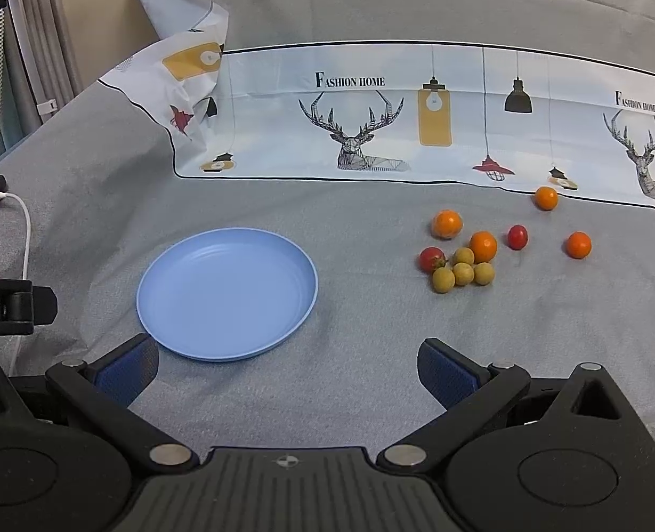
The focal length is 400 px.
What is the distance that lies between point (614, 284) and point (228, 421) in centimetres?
48.3

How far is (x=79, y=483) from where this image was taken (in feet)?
0.14

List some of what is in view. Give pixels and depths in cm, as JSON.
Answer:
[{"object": "small fruits", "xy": [479, 252], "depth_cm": 45.6}, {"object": "printed deer cloth", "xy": [399, 123], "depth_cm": 68.5}, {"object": "grey bed cover", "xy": [373, 369], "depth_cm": 36.2}, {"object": "blue plate", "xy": [227, 292], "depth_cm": 42.8}]

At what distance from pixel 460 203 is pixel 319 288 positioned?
0.26 meters

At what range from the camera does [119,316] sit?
39.0 centimetres

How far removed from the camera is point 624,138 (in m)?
0.61

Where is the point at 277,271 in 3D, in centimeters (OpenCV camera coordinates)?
(-5.7, 0.6, 45.0)

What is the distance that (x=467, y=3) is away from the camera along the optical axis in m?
0.56

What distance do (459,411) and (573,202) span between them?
630 mm

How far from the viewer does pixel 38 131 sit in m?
0.41

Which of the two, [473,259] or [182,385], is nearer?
[182,385]

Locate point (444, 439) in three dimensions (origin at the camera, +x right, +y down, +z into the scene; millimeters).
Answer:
(21, 31, 65)

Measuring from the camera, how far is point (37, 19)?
649mm

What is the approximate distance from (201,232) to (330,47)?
0.41m

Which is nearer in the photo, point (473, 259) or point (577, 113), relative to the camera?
point (473, 259)

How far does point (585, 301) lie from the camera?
16.05 inches

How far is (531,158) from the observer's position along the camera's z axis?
64.9 cm

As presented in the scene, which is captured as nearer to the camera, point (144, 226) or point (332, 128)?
point (144, 226)
